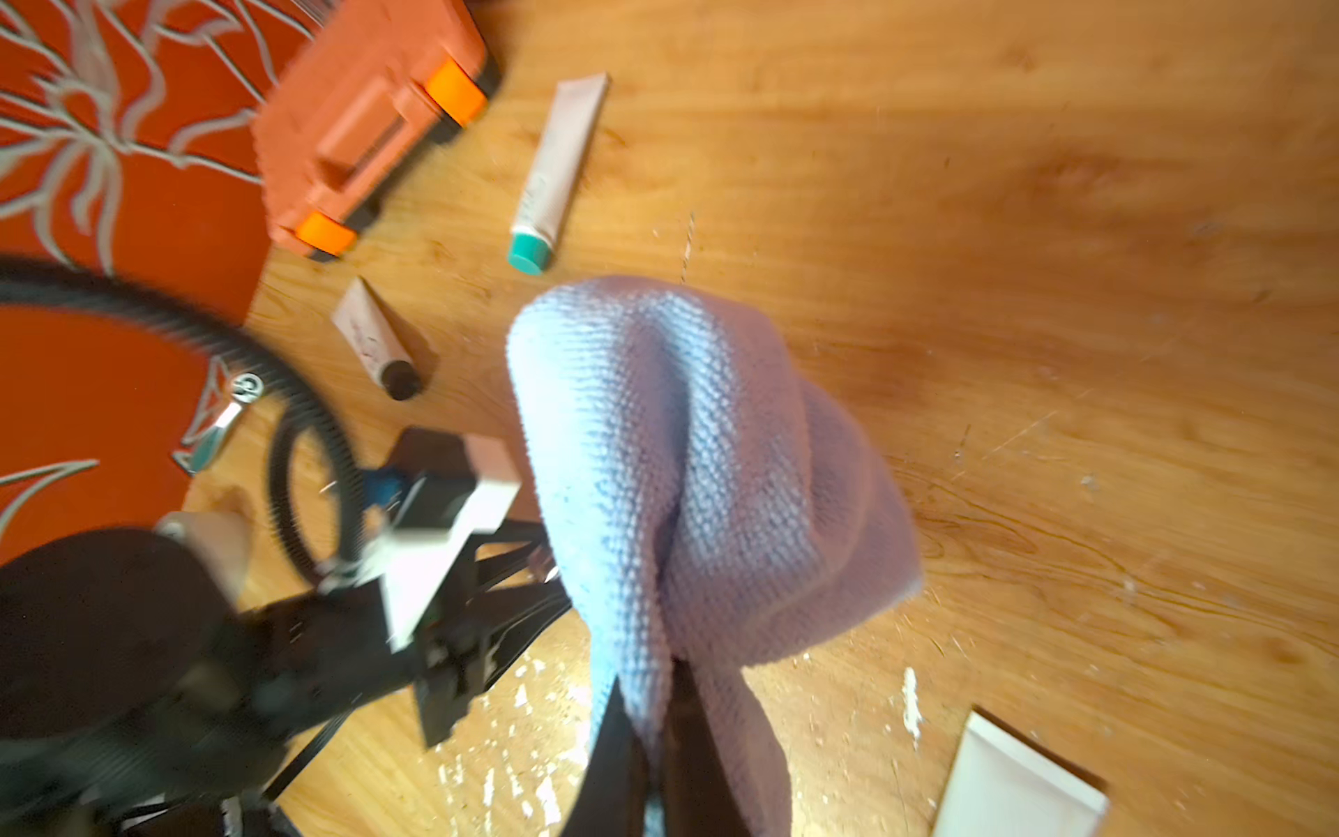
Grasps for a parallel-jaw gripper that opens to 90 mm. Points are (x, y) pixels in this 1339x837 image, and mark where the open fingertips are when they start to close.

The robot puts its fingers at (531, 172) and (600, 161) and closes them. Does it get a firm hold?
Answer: Yes

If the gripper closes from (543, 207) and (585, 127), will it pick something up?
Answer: No

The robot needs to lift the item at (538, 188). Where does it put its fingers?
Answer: [[524, 165], [600, 191]]

